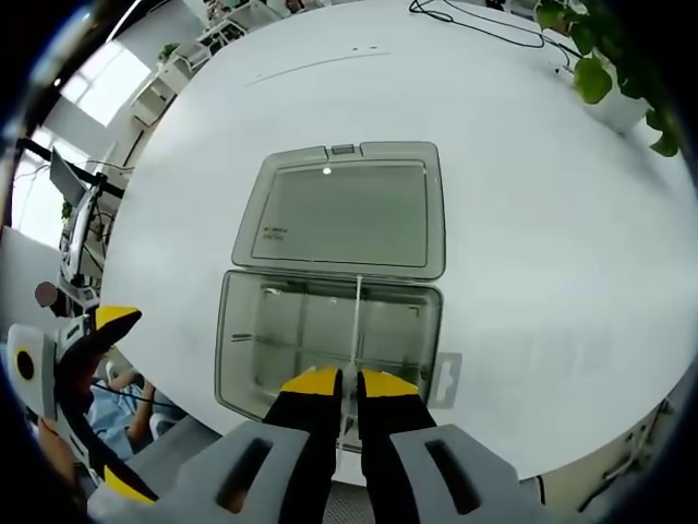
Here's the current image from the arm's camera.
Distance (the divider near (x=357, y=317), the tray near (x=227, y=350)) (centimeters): 11.1
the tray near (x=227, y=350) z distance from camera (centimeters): 16.1
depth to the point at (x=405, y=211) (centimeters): 16.3
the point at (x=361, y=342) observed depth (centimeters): 17.2
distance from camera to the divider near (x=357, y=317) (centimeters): 17.4
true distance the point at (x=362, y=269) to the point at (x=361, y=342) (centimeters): 6.0
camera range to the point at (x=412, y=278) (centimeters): 13.8
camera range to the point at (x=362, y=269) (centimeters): 15.5
